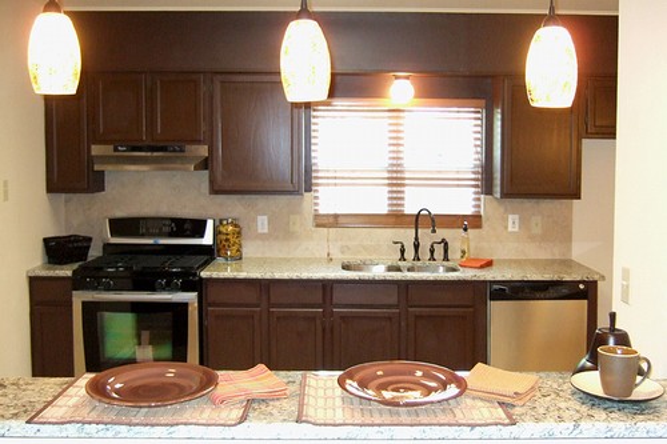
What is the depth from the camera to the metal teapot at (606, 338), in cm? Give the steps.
Opposite edges: (573, 372), (628, 335)
Physical span across the line of sight ≈ 17.8 cm
Span in pixels = √((628 − 573)² + (372 − 335)²) = 66 px
Focal length ≈ 730 px
Depth = focal length × physical span ÷ span in pixels = 730 × 17.8 ÷ 66 = 196.9 cm
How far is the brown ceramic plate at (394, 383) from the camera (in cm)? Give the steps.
Opposite edges: (337, 383), (466, 383)
Physical span across the line of sight ≈ 33.9 cm
Span in pixels = 466 − 337 = 129 px
Depth = focal length × physical span ÷ span in pixels = 730 × 33.9 ÷ 129 = 191.8 cm
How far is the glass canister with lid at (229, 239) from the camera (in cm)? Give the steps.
Opposite edges: (228, 218), (229, 260)
Physical span across the line of sight ≈ 27.7 cm
Span in pixels = √((229 − 228)² + (260 − 218)²) = 42 px
Depth = focal length × physical span ÷ span in pixels = 730 × 27.7 ÷ 42 = 481.5 cm
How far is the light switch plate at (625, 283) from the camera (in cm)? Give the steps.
Opposite edges: (625, 267), (624, 303)
Physical span across the line of sight ≈ 12.7 cm
Span in pixels = √((625 − 624)² + (303 − 267)²) = 36 px
Depth = focal length × physical span ÷ span in pixels = 730 × 12.7 ÷ 36 = 257.5 cm
